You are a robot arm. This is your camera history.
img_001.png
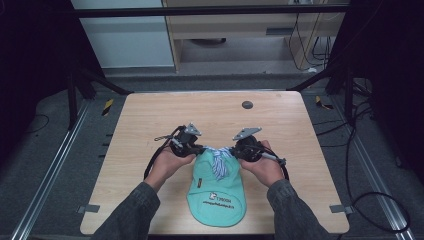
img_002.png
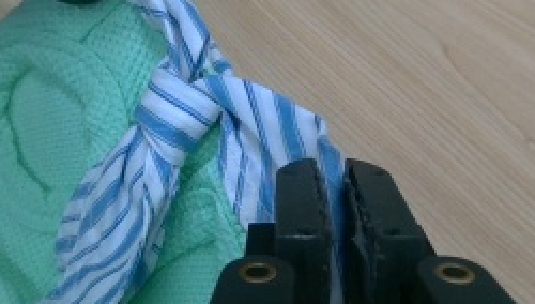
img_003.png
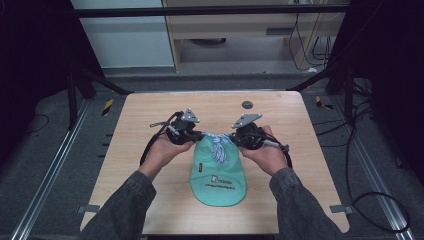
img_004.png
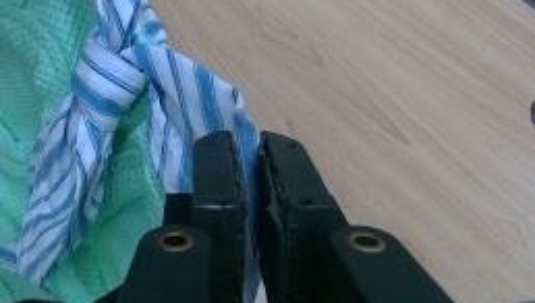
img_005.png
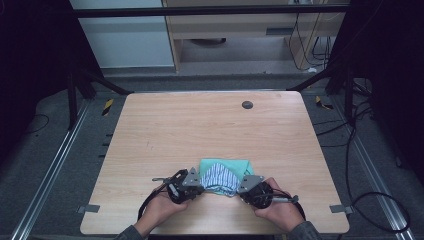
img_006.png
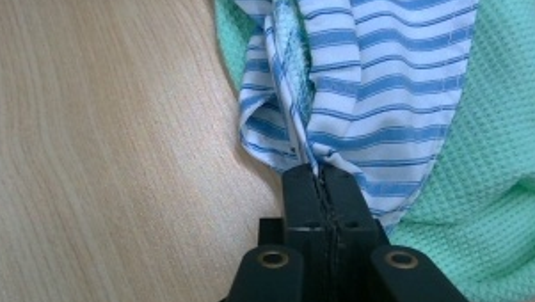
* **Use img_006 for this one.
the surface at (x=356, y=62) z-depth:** 10 cm
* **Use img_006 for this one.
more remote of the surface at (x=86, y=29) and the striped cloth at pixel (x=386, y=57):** the surface at (x=86, y=29)
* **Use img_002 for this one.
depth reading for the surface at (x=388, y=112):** 20 cm
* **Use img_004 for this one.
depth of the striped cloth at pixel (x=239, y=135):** 9 cm
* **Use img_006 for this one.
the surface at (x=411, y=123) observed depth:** 10 cm
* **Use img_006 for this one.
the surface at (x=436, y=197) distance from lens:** 12 cm
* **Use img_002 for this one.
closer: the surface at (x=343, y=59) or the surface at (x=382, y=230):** the surface at (x=382, y=230)
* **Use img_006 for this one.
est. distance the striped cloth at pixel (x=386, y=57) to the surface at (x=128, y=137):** 8 cm
